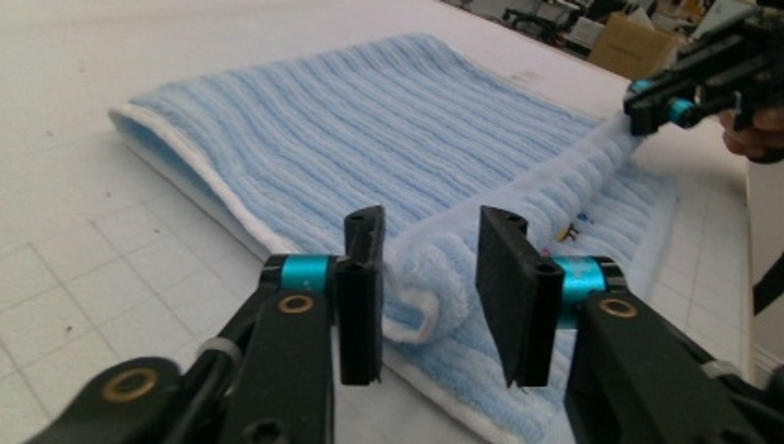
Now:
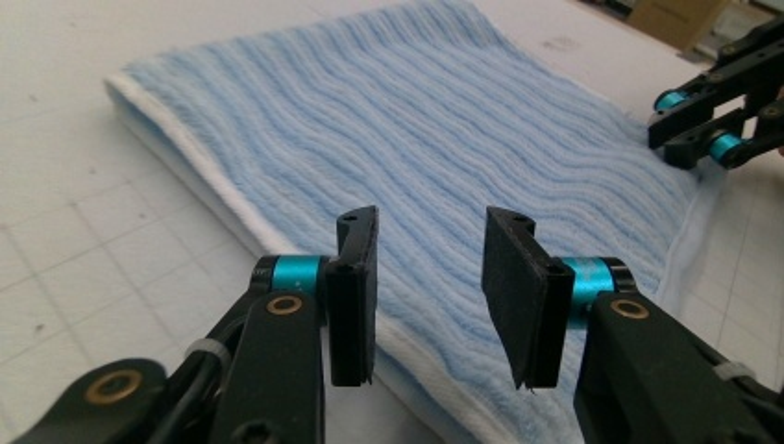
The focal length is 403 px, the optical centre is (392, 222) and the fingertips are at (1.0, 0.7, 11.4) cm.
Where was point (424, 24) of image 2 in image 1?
[389, 52]
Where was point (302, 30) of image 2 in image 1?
[281, 58]
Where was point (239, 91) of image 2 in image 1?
[230, 109]
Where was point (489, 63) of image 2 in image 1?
[448, 87]
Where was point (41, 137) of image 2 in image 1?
[59, 167]
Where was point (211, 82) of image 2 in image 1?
[207, 102]
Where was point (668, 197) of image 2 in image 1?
[632, 198]
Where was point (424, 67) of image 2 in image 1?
[389, 90]
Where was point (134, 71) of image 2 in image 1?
[141, 100]
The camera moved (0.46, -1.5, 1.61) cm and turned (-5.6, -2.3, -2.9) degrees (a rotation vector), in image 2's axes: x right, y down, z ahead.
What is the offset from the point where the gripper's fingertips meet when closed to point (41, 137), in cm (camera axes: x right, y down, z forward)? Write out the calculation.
In image 1: (59, 167)
Lens distortion: small
With the camera's turn undone = (59, 167) rotated by (5.6, 2.3, 2.9) degrees = (83, 112)
Parallax in x = 83 - 41 = 42 px
Pixels from centre = 83 - 392 = -309 px
Depth = (focal length * move right - pixels from centre * move ahead) / parallax = (403 * 0.46 - (-309) * 1.61) / 42 = (185.38 - (-497.49)) / 42 = 682.87 / 42 = 16.3 cm
Right of the camera: about -14.4 cm
Down from the camera: about -3.4 cm
From the fingertips = (right, down, depth) - fingertips = (-14.4, -3.4, 16.3) - (1.0, 0.7, 11.4) = (-15.4, -4.1, 4.9) cm
Between the fingers? no
